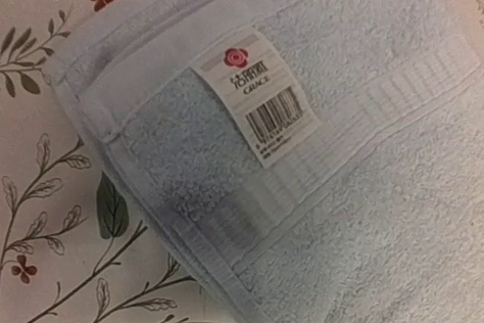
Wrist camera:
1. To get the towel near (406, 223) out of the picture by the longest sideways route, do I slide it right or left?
left
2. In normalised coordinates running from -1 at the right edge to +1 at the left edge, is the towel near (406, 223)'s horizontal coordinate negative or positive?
negative
